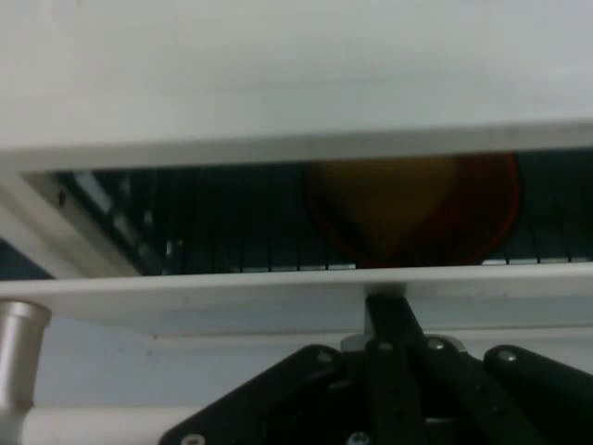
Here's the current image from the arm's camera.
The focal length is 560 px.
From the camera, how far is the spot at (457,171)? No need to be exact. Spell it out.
Four hundred twenty-four millimetres
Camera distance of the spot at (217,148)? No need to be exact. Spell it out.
One hundred ninety-five millimetres
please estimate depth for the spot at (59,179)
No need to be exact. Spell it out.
Two hundred forty-six millimetres
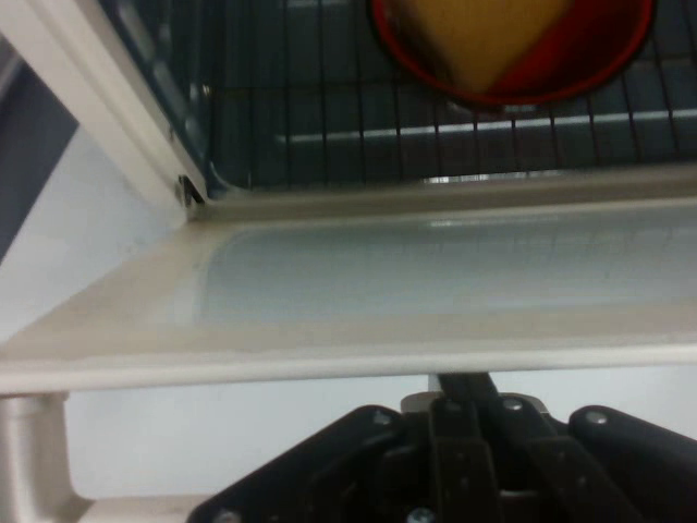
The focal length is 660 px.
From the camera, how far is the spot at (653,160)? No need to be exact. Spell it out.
Four hundred seven millimetres
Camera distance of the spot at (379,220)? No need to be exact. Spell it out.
Three hundred eighty-six millimetres
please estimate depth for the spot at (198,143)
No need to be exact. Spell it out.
Three hundred seventy-seven millimetres
